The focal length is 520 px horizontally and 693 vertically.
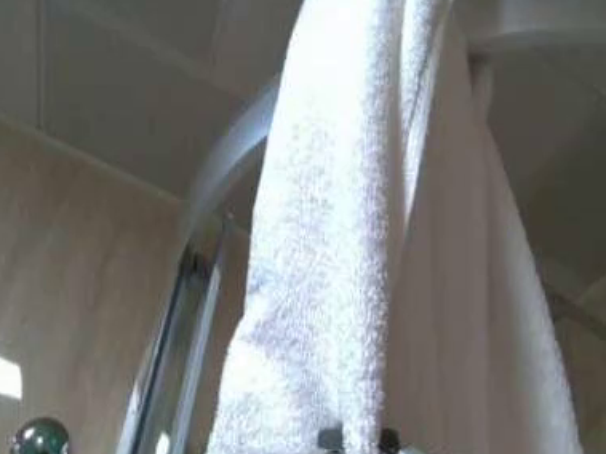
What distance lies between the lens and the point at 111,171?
4.072ft

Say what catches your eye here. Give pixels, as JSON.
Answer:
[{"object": "towel", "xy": [341, 199]}]

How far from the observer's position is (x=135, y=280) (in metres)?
1.141

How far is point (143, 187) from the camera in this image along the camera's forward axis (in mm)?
1260

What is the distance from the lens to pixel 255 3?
3.135ft

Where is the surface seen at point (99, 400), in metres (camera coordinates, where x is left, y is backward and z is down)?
(0.368, -0.959, 0.237)

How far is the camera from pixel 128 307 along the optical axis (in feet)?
3.605

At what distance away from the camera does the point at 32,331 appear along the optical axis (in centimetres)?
102.1

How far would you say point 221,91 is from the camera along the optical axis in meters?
1.061

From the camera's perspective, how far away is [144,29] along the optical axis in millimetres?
1019
